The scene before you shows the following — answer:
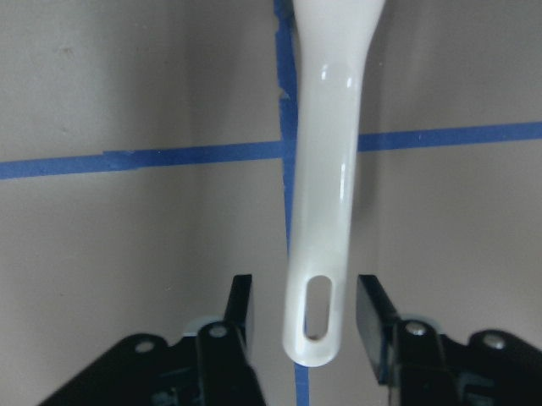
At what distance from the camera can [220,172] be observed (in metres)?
0.223

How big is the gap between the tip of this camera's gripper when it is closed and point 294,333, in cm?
3.2

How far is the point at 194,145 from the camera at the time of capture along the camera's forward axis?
0.709 feet

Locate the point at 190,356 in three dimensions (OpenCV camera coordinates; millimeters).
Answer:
(-23, 40, 101)

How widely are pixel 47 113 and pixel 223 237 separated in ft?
0.381

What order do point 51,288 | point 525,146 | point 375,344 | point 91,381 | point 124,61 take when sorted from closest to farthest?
point 91,381
point 375,344
point 124,61
point 525,146
point 51,288

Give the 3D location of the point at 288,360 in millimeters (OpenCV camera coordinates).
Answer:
(7, 114, 285)

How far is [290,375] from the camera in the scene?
0.291 m

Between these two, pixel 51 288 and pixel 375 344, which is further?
pixel 51 288

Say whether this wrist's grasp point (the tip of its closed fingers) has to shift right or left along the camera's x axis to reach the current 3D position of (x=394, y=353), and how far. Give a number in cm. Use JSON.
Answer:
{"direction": "right", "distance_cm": 2.0}

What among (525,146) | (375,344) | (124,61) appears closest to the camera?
(375,344)

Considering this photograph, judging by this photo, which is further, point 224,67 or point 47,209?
point 47,209

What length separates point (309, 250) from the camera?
6.77 inches

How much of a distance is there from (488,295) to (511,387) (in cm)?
19.2

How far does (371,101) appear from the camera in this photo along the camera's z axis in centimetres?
20.9

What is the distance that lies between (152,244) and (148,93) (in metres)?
0.090

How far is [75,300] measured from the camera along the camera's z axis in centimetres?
25.7

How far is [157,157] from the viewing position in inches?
8.59

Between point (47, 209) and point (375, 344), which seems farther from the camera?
point (47, 209)

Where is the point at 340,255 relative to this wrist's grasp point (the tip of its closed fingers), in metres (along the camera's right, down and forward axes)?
(0.016, -0.015, 0.015)

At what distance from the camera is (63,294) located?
255 mm

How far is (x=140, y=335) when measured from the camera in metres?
0.110

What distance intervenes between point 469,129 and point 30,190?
0.813ft

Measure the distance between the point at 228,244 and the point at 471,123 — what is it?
15.5 cm

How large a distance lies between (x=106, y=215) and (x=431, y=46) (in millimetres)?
200

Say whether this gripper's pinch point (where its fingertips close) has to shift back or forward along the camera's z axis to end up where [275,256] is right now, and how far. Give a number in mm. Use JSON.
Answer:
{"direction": "forward", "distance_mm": 88}

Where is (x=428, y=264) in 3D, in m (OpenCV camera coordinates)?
(0.096, 0.040, 0.253)
